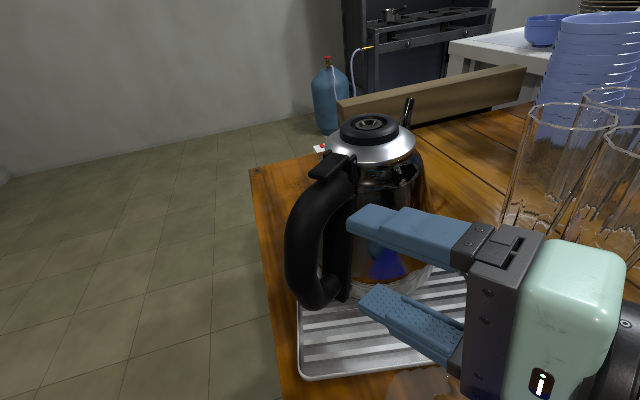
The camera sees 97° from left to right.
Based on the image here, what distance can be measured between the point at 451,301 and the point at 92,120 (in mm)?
3052

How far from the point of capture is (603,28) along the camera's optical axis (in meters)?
0.40

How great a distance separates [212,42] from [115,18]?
2.195ft

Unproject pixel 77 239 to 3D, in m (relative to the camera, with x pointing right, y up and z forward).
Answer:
(-1.423, -0.232, 1.666)

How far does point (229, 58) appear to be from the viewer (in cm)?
242.8

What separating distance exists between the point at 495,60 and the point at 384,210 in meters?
0.93

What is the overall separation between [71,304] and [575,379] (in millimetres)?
1744

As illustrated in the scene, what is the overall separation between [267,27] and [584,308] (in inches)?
108.99

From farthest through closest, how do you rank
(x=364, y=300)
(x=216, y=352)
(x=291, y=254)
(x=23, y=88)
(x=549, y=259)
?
(x=23, y=88) → (x=216, y=352) → (x=364, y=300) → (x=291, y=254) → (x=549, y=259)

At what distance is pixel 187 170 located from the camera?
2.20 m

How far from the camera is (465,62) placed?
1.00m

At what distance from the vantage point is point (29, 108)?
224.7 cm

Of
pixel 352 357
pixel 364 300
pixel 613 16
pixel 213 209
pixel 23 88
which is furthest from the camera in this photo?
pixel 23 88

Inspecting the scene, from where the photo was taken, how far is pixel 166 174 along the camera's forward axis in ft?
7.18

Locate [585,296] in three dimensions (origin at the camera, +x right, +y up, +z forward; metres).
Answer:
(0.101, -0.037, 0.108)

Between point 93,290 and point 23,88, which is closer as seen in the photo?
point 93,290

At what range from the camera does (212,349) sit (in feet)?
3.42

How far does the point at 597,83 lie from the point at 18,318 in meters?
2.07

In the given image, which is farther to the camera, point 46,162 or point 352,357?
point 46,162

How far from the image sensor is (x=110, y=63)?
2228 mm

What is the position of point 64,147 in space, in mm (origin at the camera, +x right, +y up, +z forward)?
(-2217, 455, 2463)

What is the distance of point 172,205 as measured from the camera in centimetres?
183.3

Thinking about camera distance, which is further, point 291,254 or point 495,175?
point 495,175
